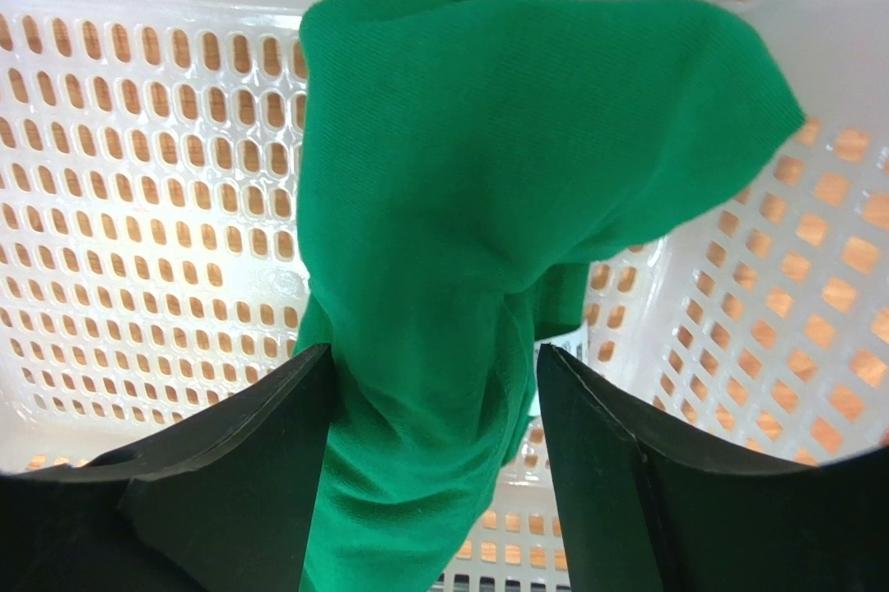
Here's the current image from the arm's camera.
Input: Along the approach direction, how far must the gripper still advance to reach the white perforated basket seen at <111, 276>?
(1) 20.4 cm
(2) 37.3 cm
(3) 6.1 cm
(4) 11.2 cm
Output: 3
